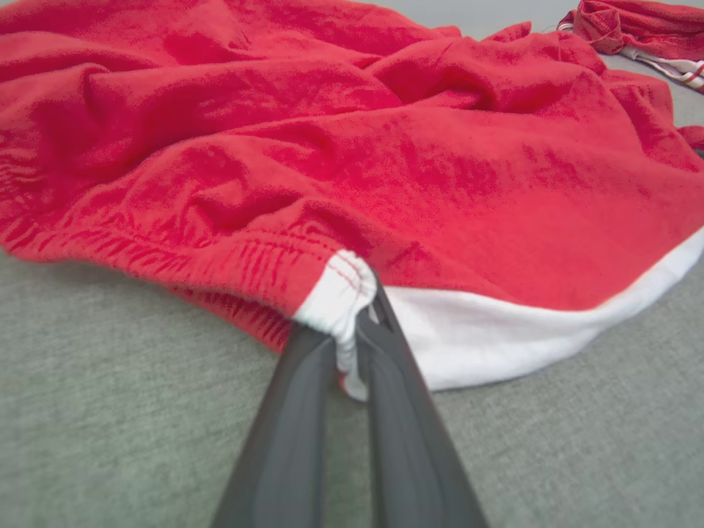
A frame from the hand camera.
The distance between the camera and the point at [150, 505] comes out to 3 in.
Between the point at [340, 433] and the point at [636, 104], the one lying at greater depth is the point at [636, 104].
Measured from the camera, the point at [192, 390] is 4 in away.
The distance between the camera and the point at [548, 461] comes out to 4 in.
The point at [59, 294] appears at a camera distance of 4 in.
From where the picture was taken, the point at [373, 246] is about 5 in away.
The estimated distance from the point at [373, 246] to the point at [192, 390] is 3 in.
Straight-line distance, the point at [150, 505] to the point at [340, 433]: 2 in.
